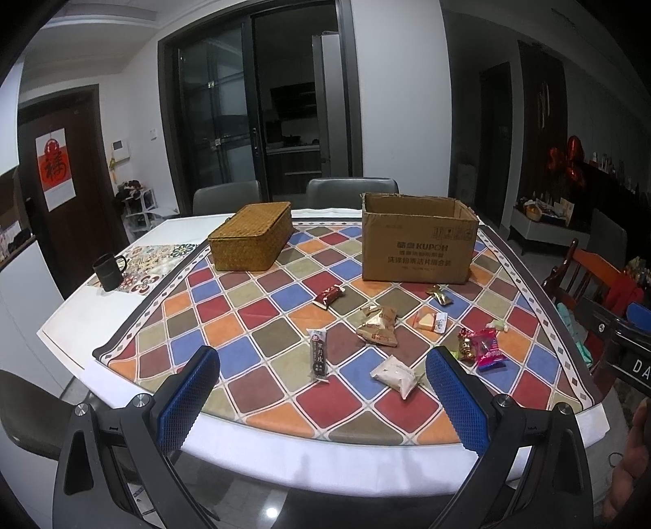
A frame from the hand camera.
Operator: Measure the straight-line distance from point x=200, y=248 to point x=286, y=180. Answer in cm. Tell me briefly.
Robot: The Euclidean distance from point x=200, y=248 to point x=286, y=180 measures 313.1 centimeters.
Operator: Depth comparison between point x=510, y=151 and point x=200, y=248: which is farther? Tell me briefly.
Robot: Of point x=510, y=151 and point x=200, y=248, the one sitting further away is point x=510, y=151.
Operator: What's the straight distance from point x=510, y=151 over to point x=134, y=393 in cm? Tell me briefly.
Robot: A straight line from point x=510, y=151 to point x=134, y=393 would be 341.1 centimeters long.
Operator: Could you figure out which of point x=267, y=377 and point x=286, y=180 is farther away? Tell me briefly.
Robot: Given point x=267, y=377 and point x=286, y=180, the farther one from the lens is point x=286, y=180.
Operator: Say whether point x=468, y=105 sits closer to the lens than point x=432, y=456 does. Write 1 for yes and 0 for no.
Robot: 0
